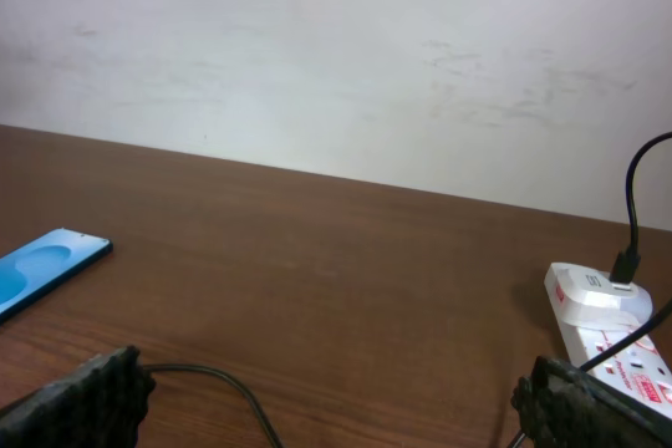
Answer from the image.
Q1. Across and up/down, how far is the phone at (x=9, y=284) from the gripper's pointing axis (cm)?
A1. left by 29.1, down by 12.4

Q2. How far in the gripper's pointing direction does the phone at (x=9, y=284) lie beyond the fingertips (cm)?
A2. 22.3

